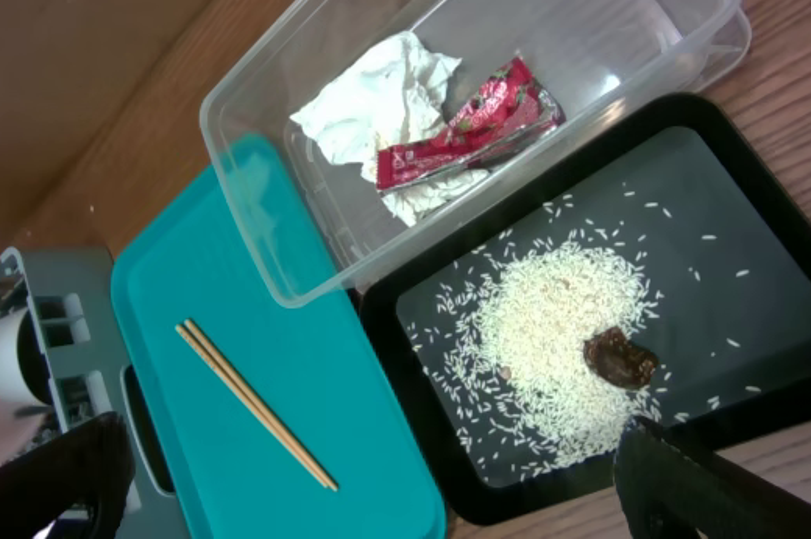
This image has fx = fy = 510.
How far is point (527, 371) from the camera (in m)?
0.362
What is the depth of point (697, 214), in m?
0.308
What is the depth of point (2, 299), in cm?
62.8
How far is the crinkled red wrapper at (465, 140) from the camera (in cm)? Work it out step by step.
Physical span ~ 12.4 cm
Opposite edges: (392, 191), (543, 87)
Apparent span = sqrt((543 - 392)**2 + (191 - 87)**2) = 183 px
Depth = focal length * physical span / apparent span = 510 * 12.4 / 183 = 34.6 cm
